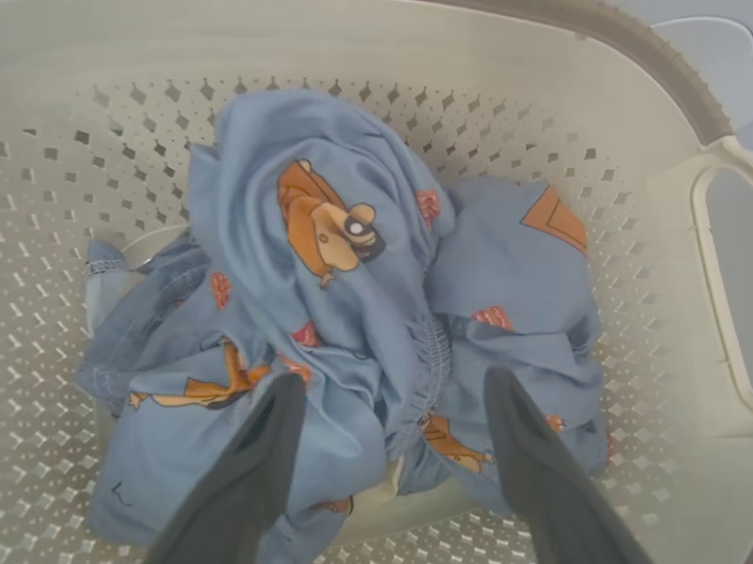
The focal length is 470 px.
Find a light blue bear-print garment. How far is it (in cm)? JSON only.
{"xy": [364, 280], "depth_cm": 13.9}
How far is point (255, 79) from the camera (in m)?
0.172
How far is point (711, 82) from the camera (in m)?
0.243
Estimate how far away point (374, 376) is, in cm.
15.2
